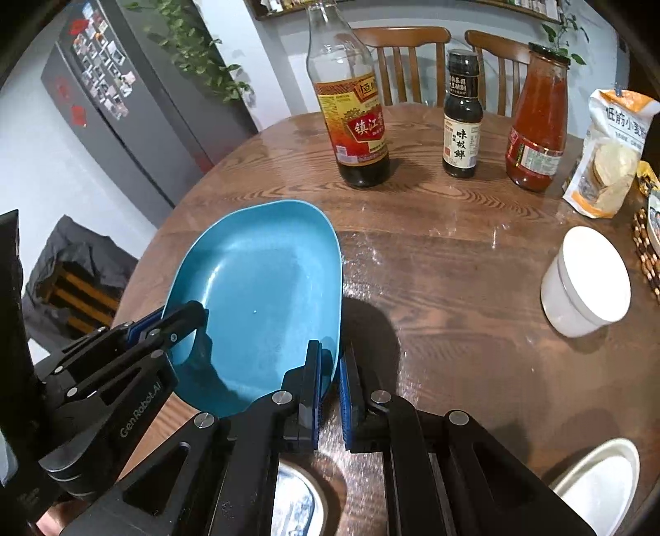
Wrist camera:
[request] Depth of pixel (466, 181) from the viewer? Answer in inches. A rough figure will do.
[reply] 10 inches
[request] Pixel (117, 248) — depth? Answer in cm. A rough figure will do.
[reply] 69 centimeters
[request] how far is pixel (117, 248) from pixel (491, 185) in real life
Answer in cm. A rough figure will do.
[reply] 106 centimeters
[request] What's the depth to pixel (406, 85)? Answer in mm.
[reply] 799 millimeters
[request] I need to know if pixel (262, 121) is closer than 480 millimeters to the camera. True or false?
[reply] False
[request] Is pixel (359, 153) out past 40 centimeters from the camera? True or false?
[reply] False
